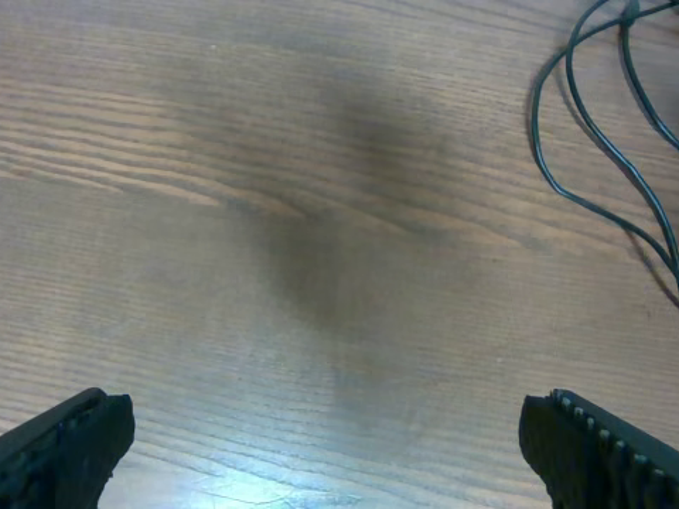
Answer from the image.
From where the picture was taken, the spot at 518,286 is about 13.2 in away.
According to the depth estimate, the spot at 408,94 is 14.6 in from the camera.
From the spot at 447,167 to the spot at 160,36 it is 10.2 in.
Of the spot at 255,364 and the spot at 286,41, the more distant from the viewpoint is the spot at 286,41.
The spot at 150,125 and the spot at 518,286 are 12.0 in apart.
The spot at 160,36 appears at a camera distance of 14.8 in.
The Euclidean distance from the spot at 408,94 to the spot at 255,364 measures 9.5 in.
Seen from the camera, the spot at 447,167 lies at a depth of 14.0 in.
